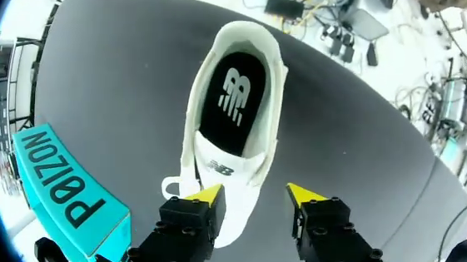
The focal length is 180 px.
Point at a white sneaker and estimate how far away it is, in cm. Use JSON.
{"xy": [235, 103], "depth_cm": 18.9}
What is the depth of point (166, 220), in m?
0.067
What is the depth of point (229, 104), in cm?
18.9
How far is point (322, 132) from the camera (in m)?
0.238
